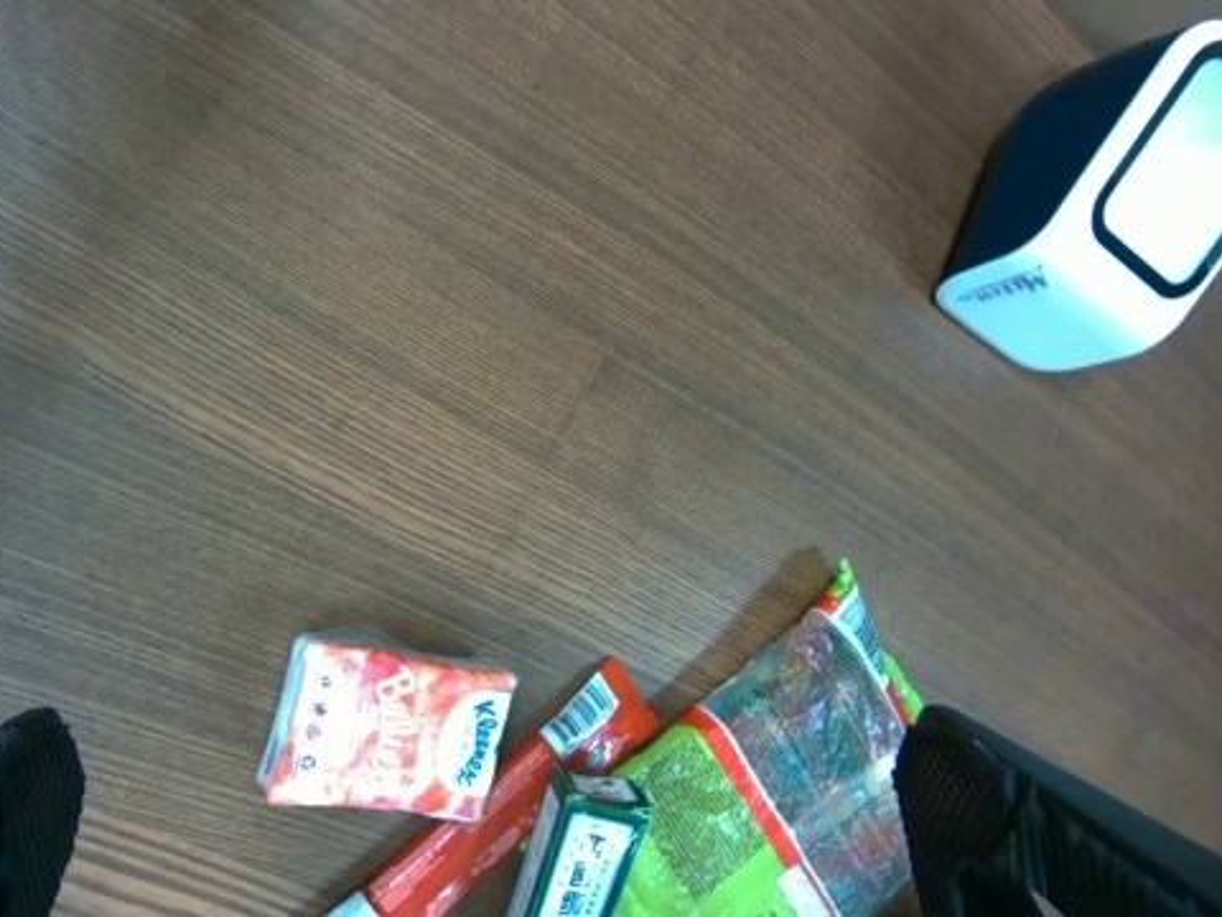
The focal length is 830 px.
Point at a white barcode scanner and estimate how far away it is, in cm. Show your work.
Location: (1144, 156)
Edges: (1019, 117), (1221, 264)
Apparent span = sqrt((1221 - 1019)^2 + (264 - 117)^2) = 250 px
Actual span ≈ 10.3 cm
Distance from the camera = focal length * actual span / apparent span = 830 * 10.3 / 250 = 34.2 cm
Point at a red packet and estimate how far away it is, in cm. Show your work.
Location: (393, 717)
Edges: (277, 712), (494, 757)
Apparent span = sqrt((494 - 277)^2 + (757 - 712)^2) = 222 px
Actual span ≈ 7.2 cm
Distance from the camera = focal length * actual span / apparent span = 830 * 7.2 / 222 = 26.9 cm
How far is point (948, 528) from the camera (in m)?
0.389
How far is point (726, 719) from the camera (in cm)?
32.9
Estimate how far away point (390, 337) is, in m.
0.294
